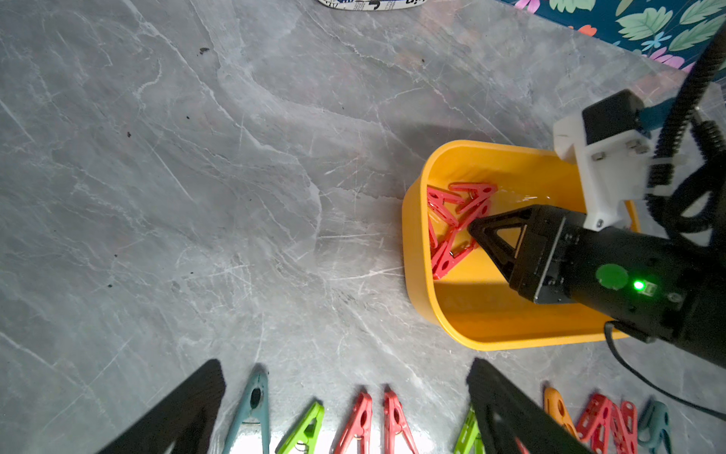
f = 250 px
is the camera less than 49 cm away from the tabletop at (197,157)
Return a boolean.
true
Check the photo: how much farther is the point at (450,253) than the point at (183,317) (cm)?
The gap is 5.8 cm.
Distance of the point at (73,320) from the lens (cm)?
Approximately 18.9 cm.
Depth estimate for the point at (321,256), please. In cm, please.
24.1 cm from the camera.
Let me know the depth of the point at (321,412). In cm, please.
The camera is 21.0 cm from the point at (321,412).
Estimate how far the point at (450,253) lies from the tabletop at (197,157) in the physical scene. In cm, please.
Just about 26.0 cm.
